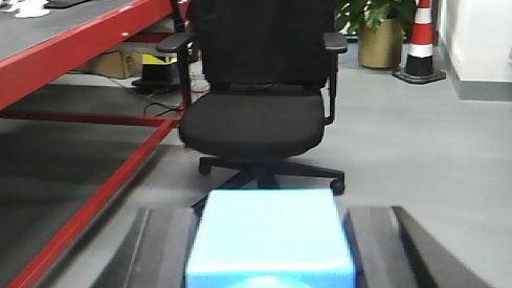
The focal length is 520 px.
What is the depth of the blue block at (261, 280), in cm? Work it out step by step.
True span ≈ 2.8 cm
Edges: (186, 281), (354, 280)
Apparent span = √((354 - 186)² + (281 - 280)²) = 168 px
Distance from the camera = focal length · true span / apparent span = 520 · 2.8 / 168 = 8.7 cm
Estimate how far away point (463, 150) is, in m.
2.27
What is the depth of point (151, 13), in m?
1.95
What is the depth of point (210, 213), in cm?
10.2
